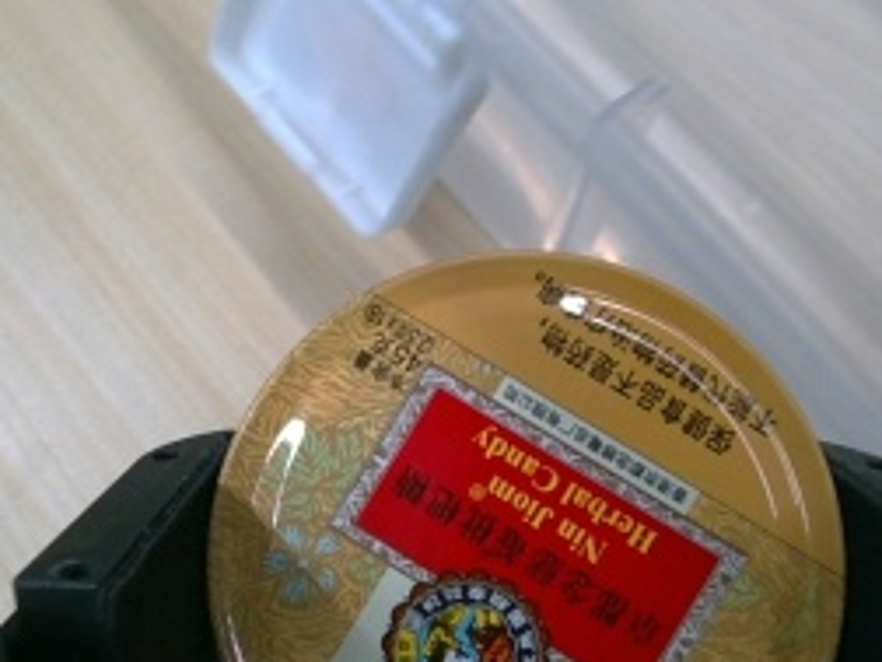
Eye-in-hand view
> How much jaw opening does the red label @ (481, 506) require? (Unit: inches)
0.5 in
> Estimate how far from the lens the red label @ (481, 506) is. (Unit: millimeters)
79 mm
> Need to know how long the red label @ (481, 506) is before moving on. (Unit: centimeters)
3.4 cm
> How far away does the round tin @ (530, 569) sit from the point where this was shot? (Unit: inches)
3.1 in
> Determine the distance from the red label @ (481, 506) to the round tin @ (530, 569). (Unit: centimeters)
0.8 cm
